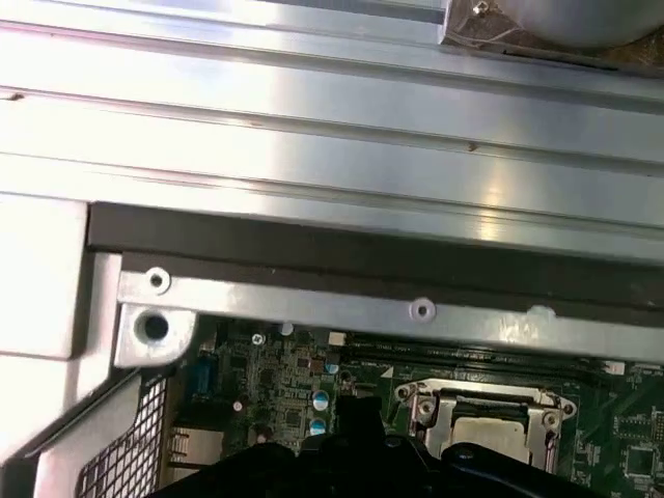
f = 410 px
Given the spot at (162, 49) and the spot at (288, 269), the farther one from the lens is the spot at (162, 49).
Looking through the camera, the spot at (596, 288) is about 0.078 m away.
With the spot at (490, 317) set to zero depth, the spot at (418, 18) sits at 0.174 m.
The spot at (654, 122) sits 0.257 m from the camera.
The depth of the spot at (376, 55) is 0.251 m.
